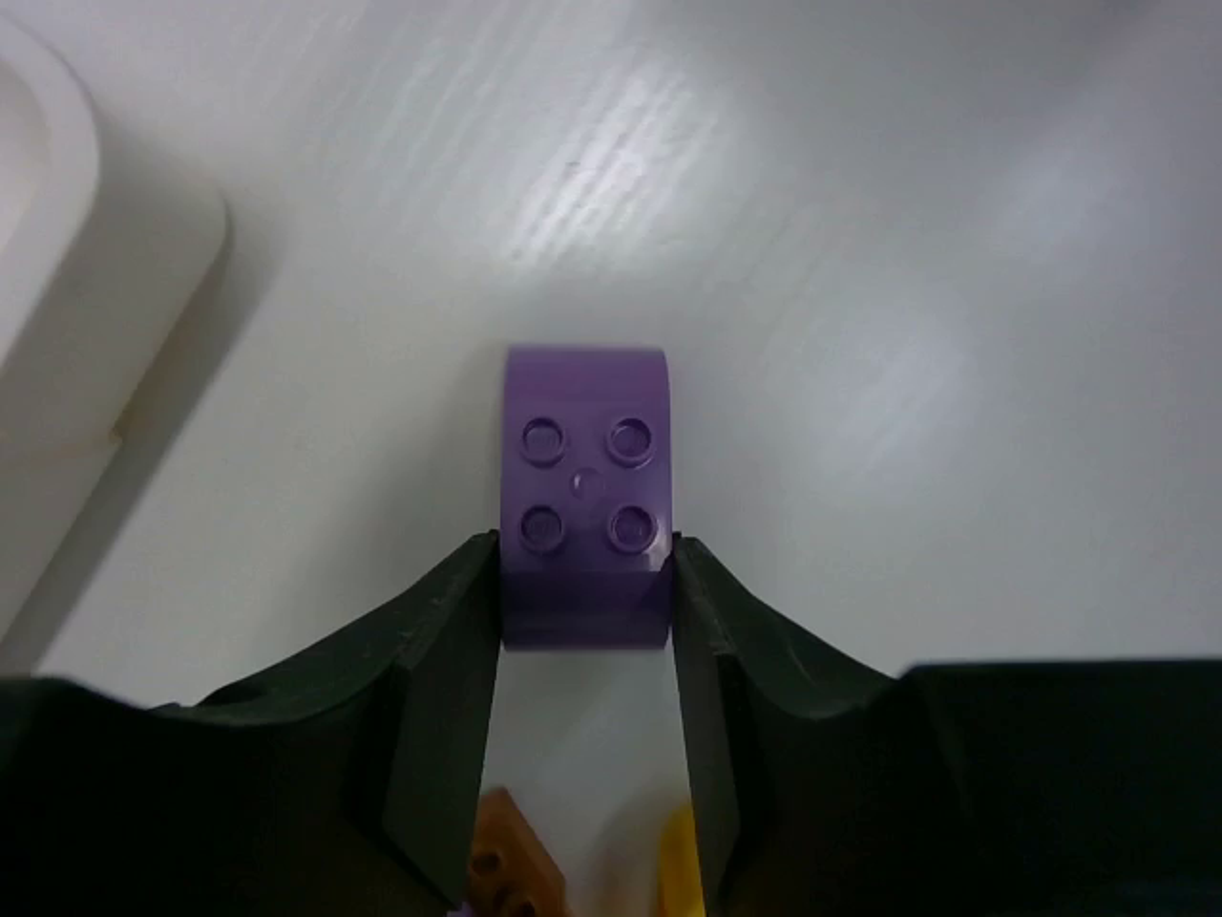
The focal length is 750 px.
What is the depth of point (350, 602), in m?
0.169
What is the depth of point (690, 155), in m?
0.153
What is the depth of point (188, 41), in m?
0.144
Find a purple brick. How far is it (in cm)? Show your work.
Position in the image: (587, 411)
Edge pixels: (586, 350), (586, 646)
Span in the image = 646 - 350 = 296 px
Physical span ~ 5.5 cm
Distance = focal length * physical span / span in the image = 750 * 5.5 / 296 = 13.9 cm
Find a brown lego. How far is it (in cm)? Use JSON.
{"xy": [516, 879], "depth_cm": 17.2}
